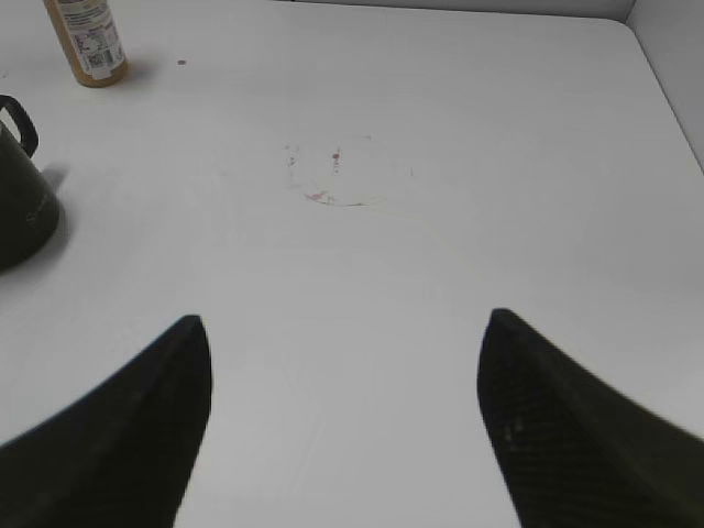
how far the black mug at (17, 198) from gripper fingers
Use a full sentence.
From the end effector fingertips to the black mug at (17, 198) it is 33 cm.
